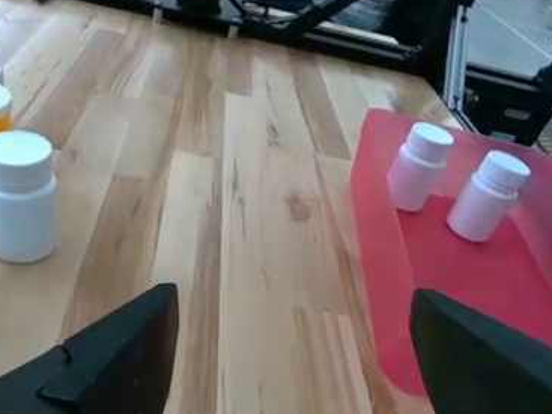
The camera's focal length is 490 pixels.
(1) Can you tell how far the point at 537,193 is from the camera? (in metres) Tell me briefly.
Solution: The point at 537,193 lies at roughly 0.460 metres from the camera.
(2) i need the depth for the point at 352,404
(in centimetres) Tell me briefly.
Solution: The estimated depth of the point at 352,404 from the camera is 27.1 centimetres.
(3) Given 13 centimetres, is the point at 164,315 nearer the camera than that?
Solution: yep
